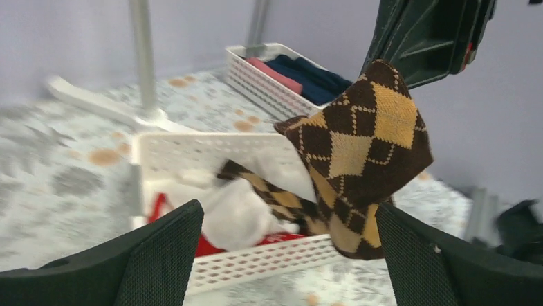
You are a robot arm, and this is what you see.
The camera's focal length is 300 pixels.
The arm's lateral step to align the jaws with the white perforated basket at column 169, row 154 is 0.179 m left.
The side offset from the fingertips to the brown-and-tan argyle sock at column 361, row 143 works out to 0.043 m right.
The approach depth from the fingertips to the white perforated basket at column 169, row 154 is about 0.210 m.
